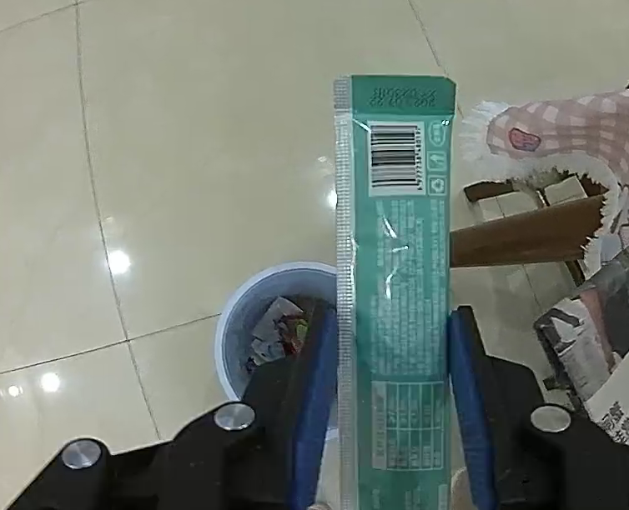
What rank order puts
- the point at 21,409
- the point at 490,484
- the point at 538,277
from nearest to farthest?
the point at 490,484 → the point at 21,409 → the point at 538,277

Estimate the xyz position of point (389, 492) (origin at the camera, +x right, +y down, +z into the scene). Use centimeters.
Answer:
(1.7, 6.0, 11.9)

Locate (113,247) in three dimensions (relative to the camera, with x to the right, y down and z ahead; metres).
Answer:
(-0.388, -0.006, 0.942)

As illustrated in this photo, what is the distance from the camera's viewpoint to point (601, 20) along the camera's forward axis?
1.151 meters

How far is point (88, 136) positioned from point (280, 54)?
1.463 ft

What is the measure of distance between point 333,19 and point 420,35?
20.6 centimetres

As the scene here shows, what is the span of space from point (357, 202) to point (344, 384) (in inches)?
1.77

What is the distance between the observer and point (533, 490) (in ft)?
0.219

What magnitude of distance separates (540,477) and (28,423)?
3.411 feet

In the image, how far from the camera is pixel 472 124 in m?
0.433

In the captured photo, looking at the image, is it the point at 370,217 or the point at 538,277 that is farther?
the point at 538,277

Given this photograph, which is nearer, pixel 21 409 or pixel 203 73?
pixel 21 409

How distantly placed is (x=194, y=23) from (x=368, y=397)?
110.9 centimetres

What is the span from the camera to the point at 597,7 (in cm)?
116.0

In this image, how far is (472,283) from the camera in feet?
3.220

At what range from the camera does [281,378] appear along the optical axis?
10.2 cm

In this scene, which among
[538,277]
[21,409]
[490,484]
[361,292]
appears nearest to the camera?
[490,484]

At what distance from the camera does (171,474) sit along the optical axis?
0.237 ft

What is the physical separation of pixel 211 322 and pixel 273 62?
55.0cm

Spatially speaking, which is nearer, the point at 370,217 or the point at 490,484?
the point at 490,484

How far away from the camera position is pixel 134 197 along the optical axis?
3.161 ft

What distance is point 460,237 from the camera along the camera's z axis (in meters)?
0.683

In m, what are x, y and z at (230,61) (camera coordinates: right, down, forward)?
(-0.188, -0.406, 1.035)
